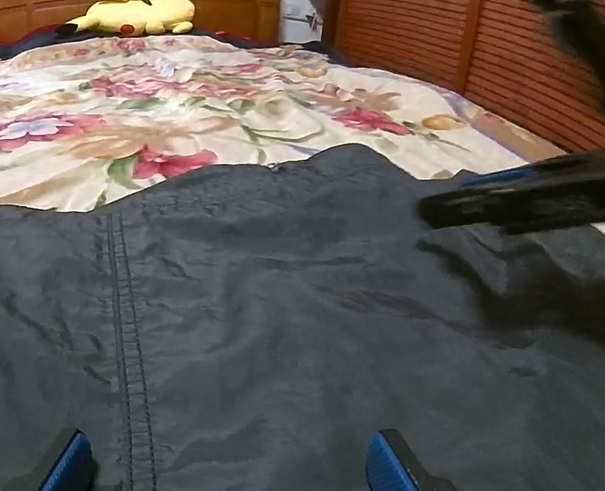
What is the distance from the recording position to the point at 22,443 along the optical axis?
101 mm

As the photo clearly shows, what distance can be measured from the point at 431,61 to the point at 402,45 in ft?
0.43

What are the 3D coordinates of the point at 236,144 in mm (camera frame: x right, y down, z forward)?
(-69, -113, 466)

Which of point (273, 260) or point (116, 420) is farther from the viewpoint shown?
point (273, 260)

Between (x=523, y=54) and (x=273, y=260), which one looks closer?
(x=273, y=260)

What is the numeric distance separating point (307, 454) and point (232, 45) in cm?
141.2

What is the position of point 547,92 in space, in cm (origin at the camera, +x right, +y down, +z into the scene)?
(55.1, -36.1, 81.0)

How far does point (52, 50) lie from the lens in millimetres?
1008

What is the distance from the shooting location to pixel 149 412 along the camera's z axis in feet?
0.41

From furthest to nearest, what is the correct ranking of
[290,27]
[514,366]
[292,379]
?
1. [290,27]
2. [514,366]
3. [292,379]

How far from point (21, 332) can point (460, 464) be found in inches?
6.69

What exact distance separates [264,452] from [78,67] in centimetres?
108.3

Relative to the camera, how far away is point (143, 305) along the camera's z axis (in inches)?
6.65

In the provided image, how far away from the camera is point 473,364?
17.1 cm

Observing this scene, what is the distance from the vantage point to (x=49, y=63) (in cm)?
95.1

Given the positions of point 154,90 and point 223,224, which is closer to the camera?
point 223,224

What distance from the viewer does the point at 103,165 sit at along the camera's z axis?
1.211 feet

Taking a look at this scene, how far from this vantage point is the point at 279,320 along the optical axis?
173mm

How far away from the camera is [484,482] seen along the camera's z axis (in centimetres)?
12.1

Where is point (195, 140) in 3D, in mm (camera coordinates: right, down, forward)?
(-115, -120, 462)

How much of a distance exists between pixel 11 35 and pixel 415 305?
1579 mm

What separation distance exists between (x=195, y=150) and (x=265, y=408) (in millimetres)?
349

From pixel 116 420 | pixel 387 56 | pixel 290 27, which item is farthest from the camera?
pixel 290 27
